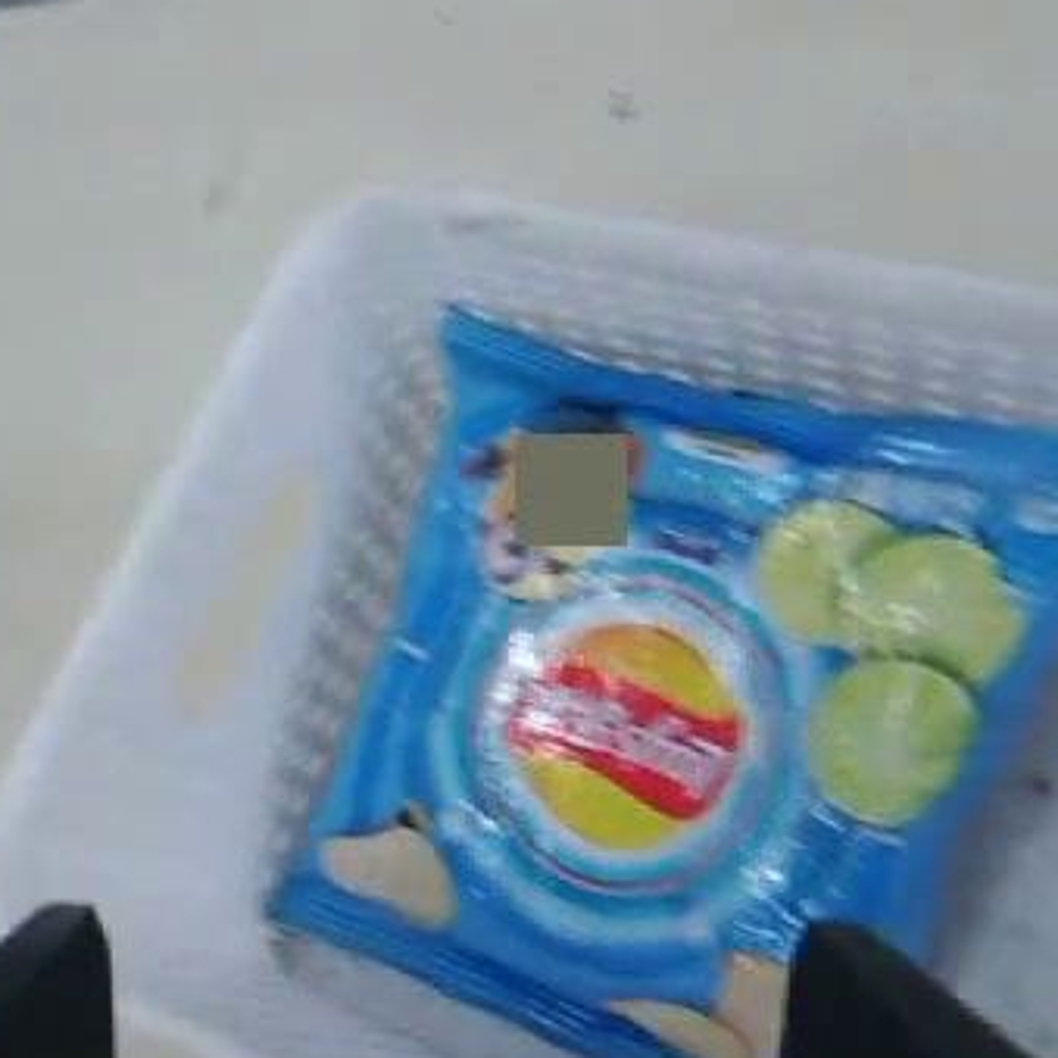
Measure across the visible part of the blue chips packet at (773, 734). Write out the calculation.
Actual size ≈ 11.0 cm
Edge pixels: (397, 621), (980, 796)
Size in pixels = √((980 − 397)² + (796 − 621)²) = 609 px
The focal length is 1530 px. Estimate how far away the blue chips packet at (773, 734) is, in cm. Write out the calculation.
Distance = focal length × actual size / size in pixels = 1530 × 11.0 / 609 = 27.6 cm
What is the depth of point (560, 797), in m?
0.271
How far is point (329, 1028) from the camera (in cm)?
30.6
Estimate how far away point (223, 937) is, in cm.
32.7
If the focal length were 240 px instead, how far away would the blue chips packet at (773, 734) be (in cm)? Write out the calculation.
Distance = focal length × actual size / size in pixels = 240 × 11.0 / 609 = 4.3 cm
